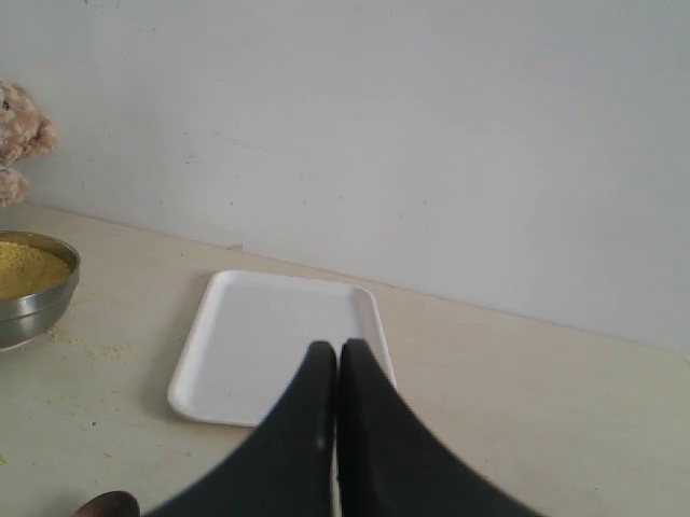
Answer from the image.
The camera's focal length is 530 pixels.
Measure how much further back the spot at pixel (326, 195) is relative to the spot at pixel (488, 492). (Unit: millimeters) 607 mm.
How far off is the spot at pixel (530, 60) from whoever took this picture, in millimeters? 566 mm.
Would the spot at pixel (294, 338) be more than 900 mm from the camera in this shot? No.
